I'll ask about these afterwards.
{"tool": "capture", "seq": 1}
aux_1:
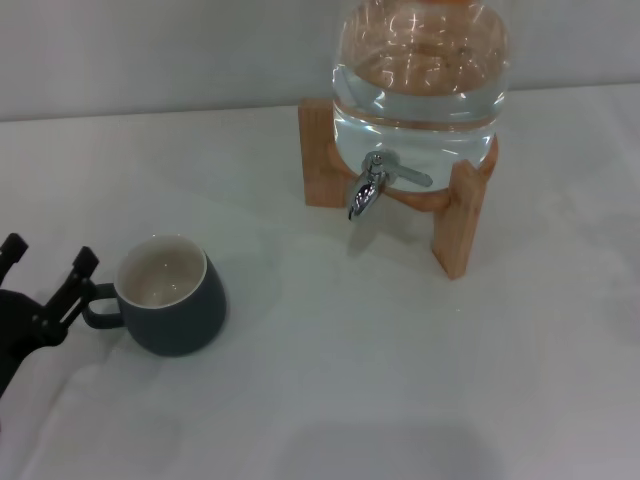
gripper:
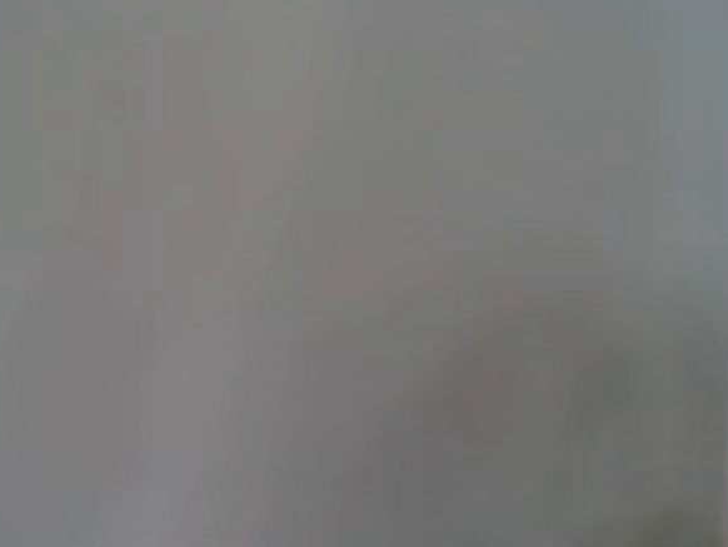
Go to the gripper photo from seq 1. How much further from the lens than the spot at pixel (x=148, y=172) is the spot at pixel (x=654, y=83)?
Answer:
Approx. 12.1 cm.
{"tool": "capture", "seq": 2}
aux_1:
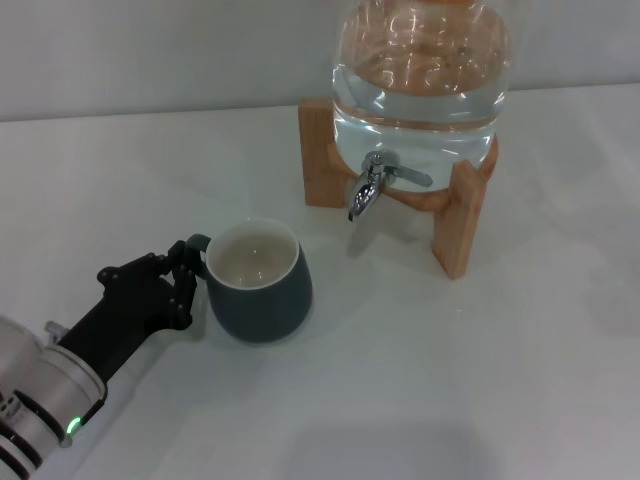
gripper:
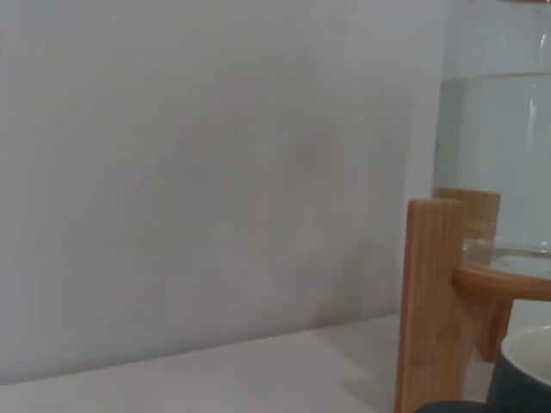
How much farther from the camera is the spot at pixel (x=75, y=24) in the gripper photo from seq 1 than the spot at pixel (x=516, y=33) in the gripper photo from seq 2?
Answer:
8.0 cm.
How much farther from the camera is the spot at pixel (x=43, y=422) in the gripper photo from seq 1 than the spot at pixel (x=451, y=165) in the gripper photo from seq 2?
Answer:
6.9 cm.
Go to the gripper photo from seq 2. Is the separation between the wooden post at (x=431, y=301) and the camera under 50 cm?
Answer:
Yes.
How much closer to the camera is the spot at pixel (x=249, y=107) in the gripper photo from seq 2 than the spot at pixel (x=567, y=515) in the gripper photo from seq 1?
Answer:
11.1 cm.
